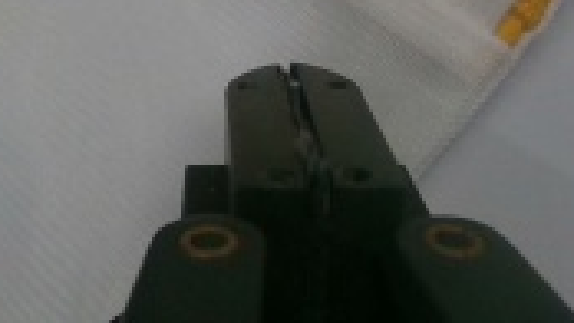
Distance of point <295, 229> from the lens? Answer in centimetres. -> 7.2 centimetres
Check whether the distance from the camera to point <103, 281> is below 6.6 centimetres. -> no
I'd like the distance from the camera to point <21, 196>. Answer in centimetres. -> 11.9 centimetres
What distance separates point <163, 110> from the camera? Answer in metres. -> 0.120 metres
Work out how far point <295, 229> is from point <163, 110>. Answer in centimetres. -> 5.5 centimetres
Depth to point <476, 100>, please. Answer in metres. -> 0.111 metres
